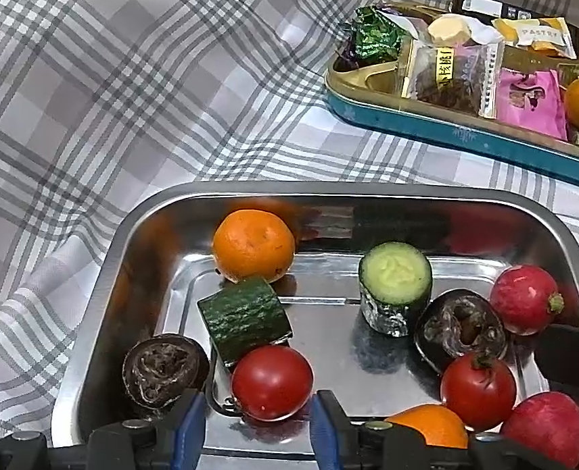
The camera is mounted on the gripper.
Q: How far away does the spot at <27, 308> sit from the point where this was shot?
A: ~24.4cm
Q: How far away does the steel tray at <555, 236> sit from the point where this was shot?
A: ~25.3cm
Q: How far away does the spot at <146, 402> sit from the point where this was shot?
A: ~20.6cm
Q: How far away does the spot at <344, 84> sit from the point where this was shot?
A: ~36.9cm
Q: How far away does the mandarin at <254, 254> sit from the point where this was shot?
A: ~25.5cm
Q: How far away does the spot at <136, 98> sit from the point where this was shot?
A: ~32.5cm
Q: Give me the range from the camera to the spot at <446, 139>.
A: ~35.4cm
